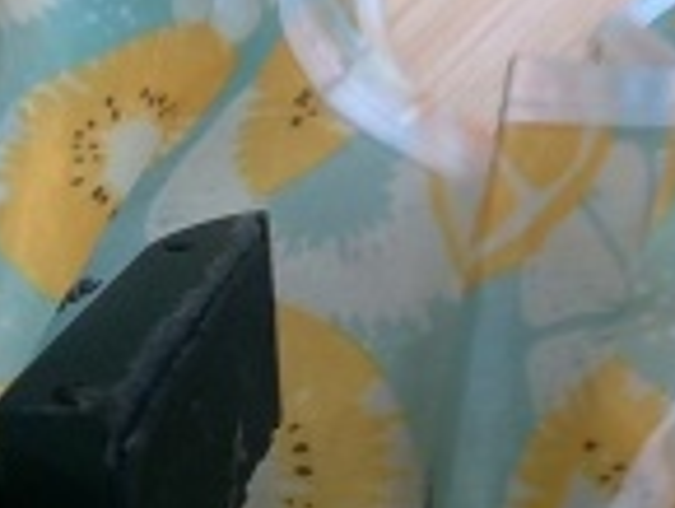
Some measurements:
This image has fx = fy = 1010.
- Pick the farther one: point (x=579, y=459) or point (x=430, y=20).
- Point (x=430, y=20).
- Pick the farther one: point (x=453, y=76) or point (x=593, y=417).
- Point (x=453, y=76).
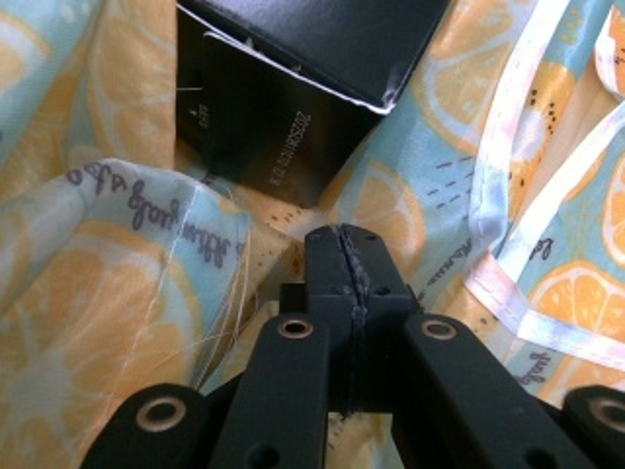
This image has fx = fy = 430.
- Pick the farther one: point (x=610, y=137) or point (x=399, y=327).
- Point (x=610, y=137).
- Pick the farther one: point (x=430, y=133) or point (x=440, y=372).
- Point (x=430, y=133).
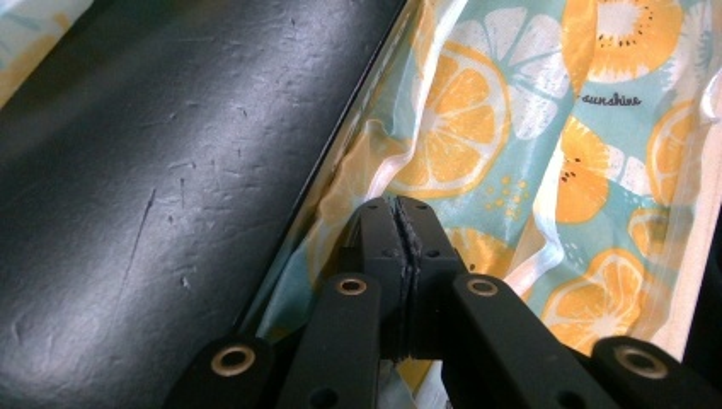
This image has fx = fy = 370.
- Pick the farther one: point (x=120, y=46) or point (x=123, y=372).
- Point (x=120, y=46).
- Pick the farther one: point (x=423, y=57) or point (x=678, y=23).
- Point (x=678, y=23).
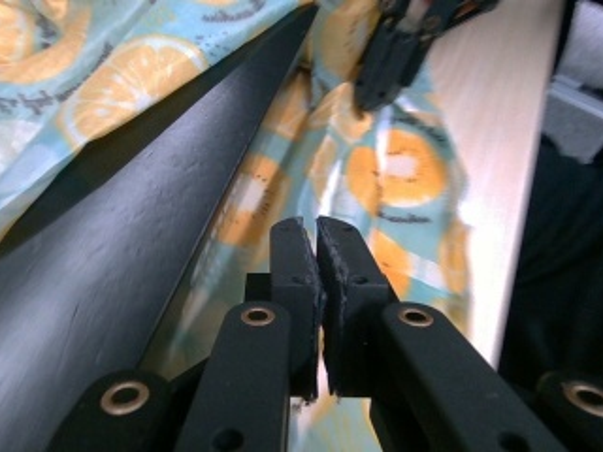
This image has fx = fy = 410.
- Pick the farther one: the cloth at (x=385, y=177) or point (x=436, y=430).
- The cloth at (x=385, y=177).
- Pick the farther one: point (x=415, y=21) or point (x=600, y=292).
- Point (x=600, y=292).
